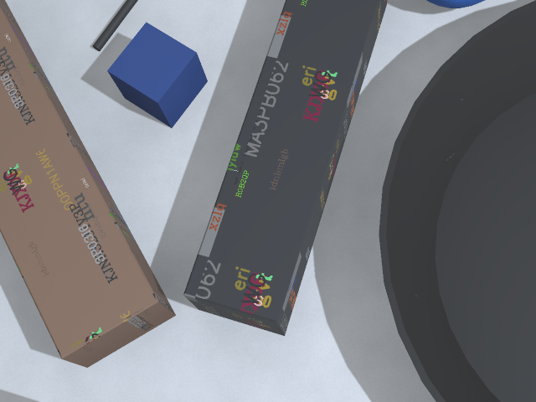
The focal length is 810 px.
**Question:** Could you estimate how far point [215, 43] is from the camera in mm? Roughly is fine. Format: JSON
**Answer:** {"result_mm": 423}

**Question:** Would you say the block near [158, 74] lies more than 280mm from where the camera is? Format: JSON
**Answer:** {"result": true}

**Question:** So how far away from us is point [509, 273] in this picture in mm? Roughly is fine. Format: JSON
**Answer:** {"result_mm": 367}

**Question:** the depth at point [340, 103] in mm? Roughly is fine. Format: JSON
**Answer:** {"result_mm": 364}

**Question:** Give me the range from the camera to point [229, 174]. (Unit: mm) Roughly is fine. Format: JSON
**Answer:** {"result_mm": 359}

